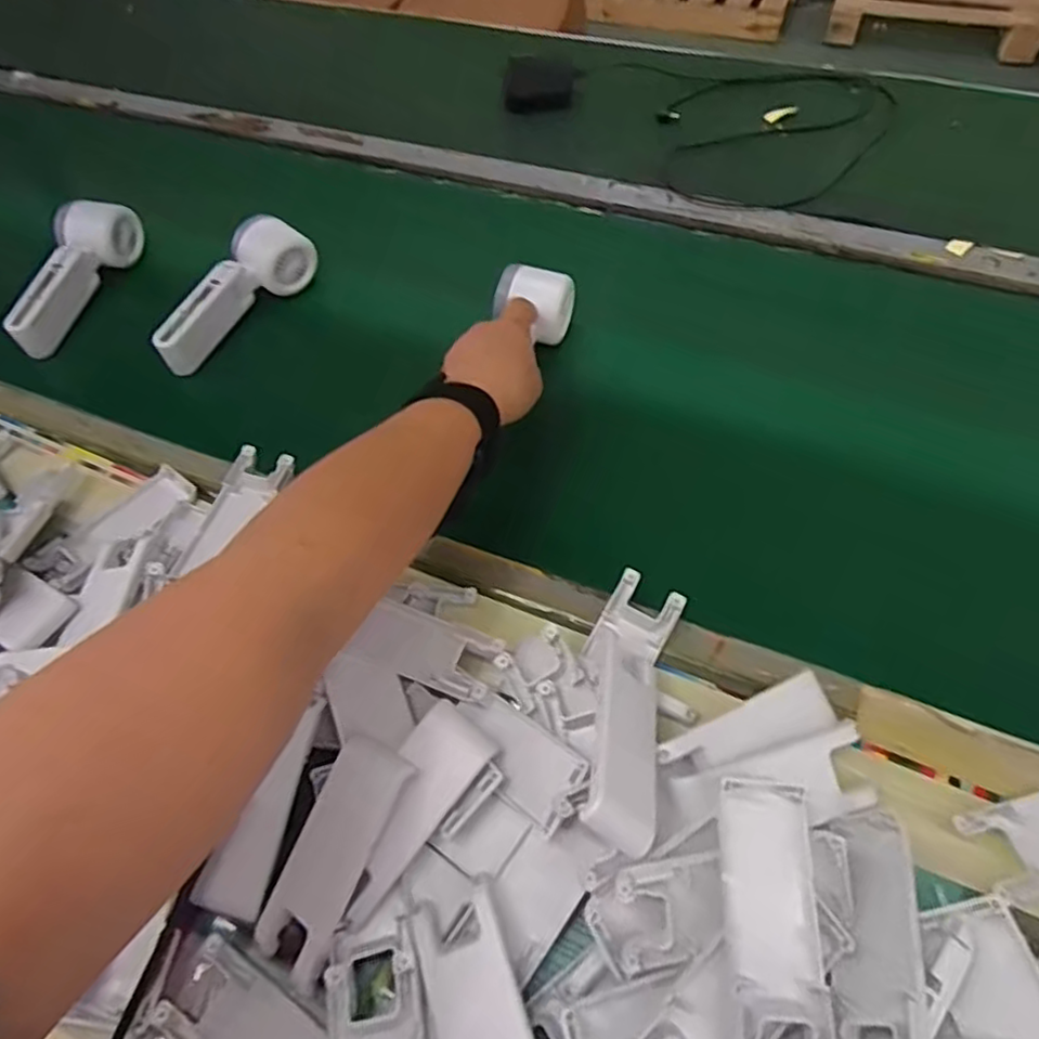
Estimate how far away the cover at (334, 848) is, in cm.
34.7
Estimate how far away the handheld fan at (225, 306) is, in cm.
64.5
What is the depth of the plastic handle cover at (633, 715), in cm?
37.8
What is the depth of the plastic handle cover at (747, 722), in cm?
37.6
